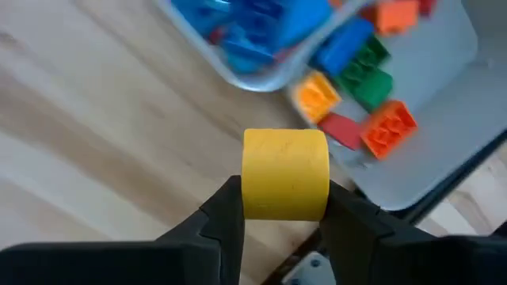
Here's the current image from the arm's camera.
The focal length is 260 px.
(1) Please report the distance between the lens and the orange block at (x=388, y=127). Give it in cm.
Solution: 23 centimeters
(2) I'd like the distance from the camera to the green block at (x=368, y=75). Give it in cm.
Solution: 22 centimeters
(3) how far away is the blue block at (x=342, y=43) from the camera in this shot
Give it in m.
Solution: 0.19 meters
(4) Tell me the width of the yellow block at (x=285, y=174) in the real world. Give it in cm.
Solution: 3 centimeters
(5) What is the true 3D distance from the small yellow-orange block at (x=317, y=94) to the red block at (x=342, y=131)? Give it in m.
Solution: 0.04 meters
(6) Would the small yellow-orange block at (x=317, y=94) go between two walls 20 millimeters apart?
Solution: Nope
